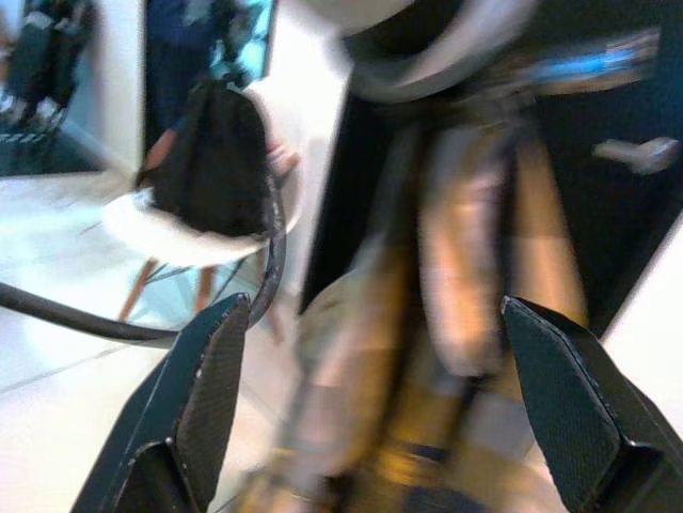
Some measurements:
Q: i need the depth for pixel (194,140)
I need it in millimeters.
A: Roughly 994mm.
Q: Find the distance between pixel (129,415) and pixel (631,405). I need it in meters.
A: Best guess: 0.085m.
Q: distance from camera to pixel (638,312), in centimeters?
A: I'd say 85.8cm.
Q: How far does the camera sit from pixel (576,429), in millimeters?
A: It's 79mm away.
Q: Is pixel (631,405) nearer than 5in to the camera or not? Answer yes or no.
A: Yes
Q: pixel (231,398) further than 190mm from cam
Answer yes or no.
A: No
